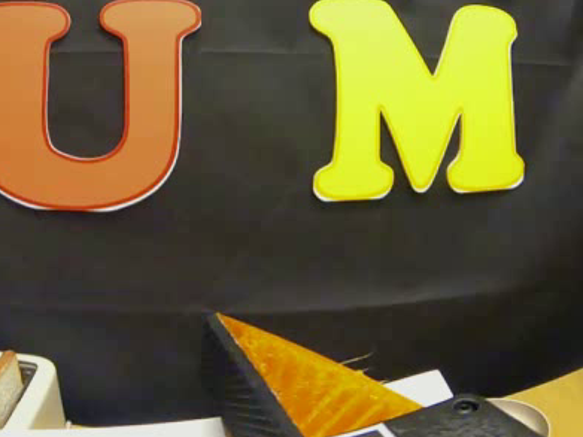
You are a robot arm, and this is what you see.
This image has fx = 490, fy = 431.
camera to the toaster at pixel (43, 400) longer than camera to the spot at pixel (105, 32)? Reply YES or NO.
NO.
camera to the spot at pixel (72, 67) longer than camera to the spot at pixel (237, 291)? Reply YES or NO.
NO.
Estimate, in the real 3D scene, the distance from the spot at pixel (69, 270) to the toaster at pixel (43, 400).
8.5 in.
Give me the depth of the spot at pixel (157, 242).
23.3 in.
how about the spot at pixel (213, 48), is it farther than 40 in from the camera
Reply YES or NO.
NO.
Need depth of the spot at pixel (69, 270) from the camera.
22.4 in.
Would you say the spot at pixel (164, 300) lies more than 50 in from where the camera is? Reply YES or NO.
NO.
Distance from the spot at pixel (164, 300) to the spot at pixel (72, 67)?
14.5 in.
